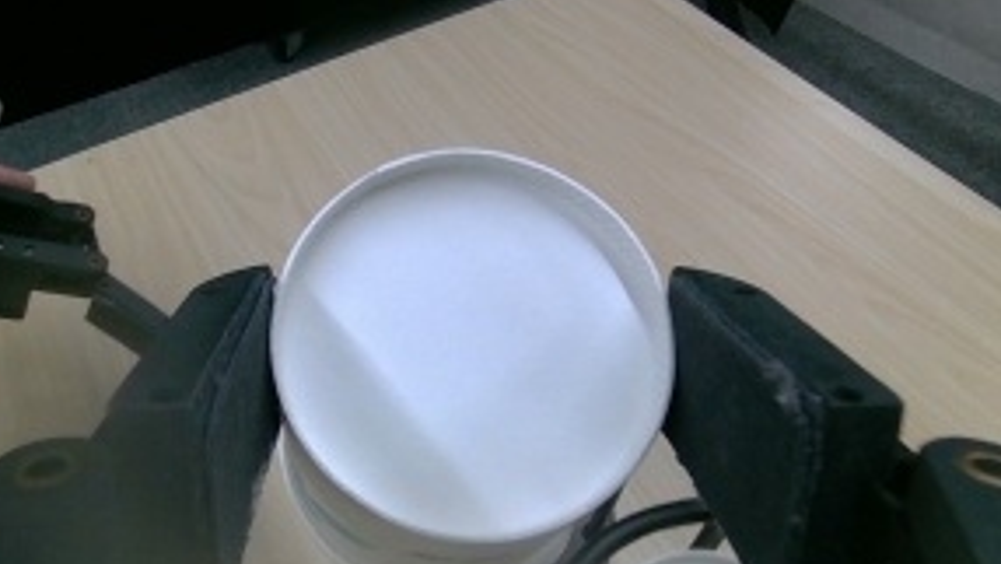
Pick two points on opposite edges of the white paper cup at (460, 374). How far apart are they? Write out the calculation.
True span ≈ 4.6 cm
Edges: (278, 374), (670, 374)
Apparent span = 670 - 278 = 392 px
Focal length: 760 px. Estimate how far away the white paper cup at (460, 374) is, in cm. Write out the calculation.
Distance = focal length × true span / apparent span = 760 × 4.6 / 392 = 8.9 cm
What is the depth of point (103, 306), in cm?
28.7
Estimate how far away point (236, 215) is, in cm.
45.7
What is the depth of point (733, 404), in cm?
8.2
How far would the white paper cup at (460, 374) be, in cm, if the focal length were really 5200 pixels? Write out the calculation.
Distance = focal length × true span / apparent span = 5200 × 4.6 / 392 = 61.0 cm
